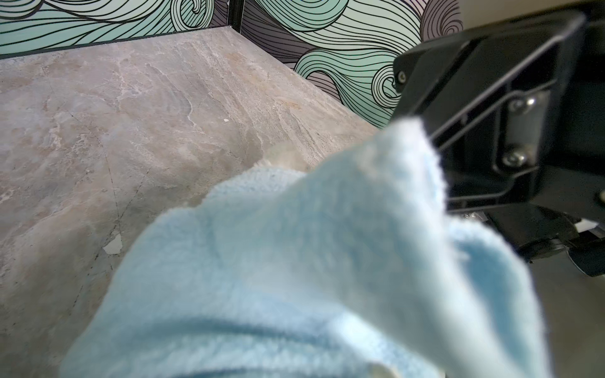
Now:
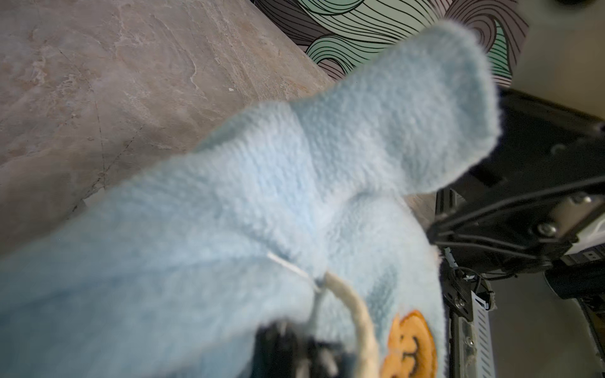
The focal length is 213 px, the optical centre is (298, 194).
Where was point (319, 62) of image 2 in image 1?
[308, 76]
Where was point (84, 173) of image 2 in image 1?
[102, 223]
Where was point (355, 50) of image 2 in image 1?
[341, 59]
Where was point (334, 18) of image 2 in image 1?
[316, 33]
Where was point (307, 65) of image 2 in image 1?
[296, 82]
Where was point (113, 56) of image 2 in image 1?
[117, 110]
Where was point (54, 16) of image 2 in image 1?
[64, 84]
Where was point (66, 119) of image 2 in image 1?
[82, 176]
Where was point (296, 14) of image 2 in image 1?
[280, 35]
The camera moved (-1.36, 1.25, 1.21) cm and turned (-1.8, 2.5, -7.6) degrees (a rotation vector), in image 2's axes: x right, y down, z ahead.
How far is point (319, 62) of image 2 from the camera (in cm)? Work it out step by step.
In image 1: (308, 76)
Lens distortion: small, but non-square pixels can throw off triangulation
Estimated depth ~ 64.3 cm
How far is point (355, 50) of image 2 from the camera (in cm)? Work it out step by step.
In image 1: (341, 59)
Lens distortion: small, but non-square pixels can throw off triangulation
Estimated depth ~ 58.6 cm
